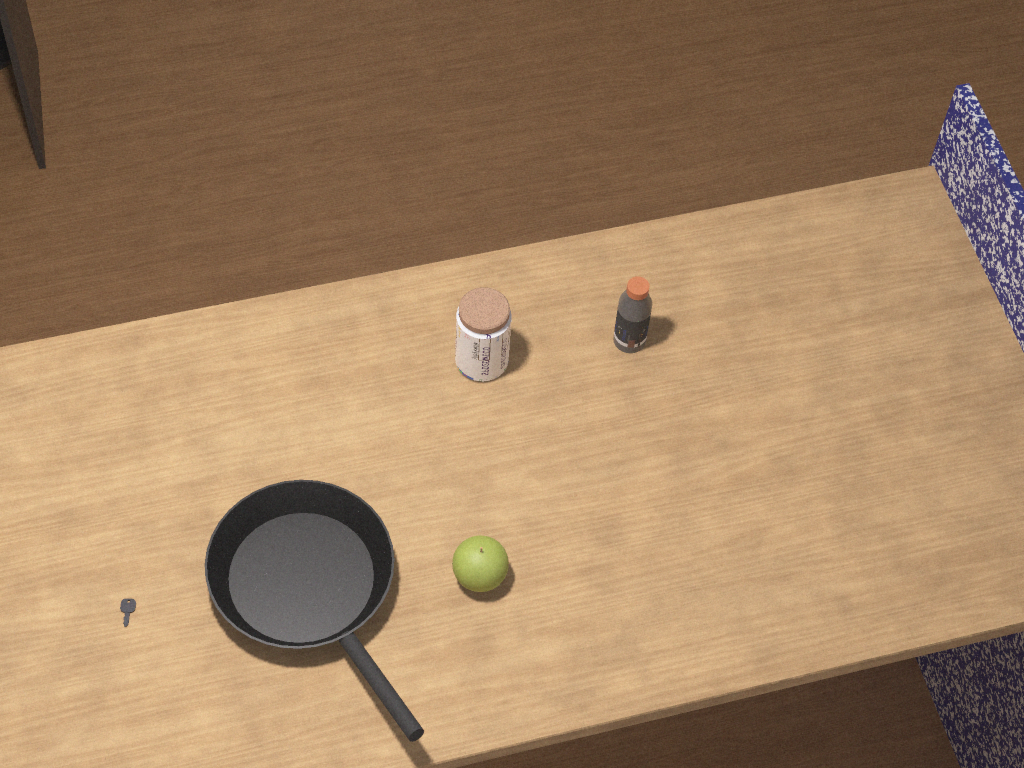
- the jar seen at (483, 334) distance from viewpoint: 2.6 m.
- the bottle seen at (633, 316) distance from viewpoint: 2.7 m.
- sensor-to-key seen at (127, 609) distance: 2.5 m.
- farther of the spot at (289, 640) and the spot at (41, 206): The spot at (41, 206).
- 3D dist the pan seen at (306, 574) to the key seen at (127, 609): 0.2 m.
- the pan seen at (306, 574) observed depth: 2.6 m.
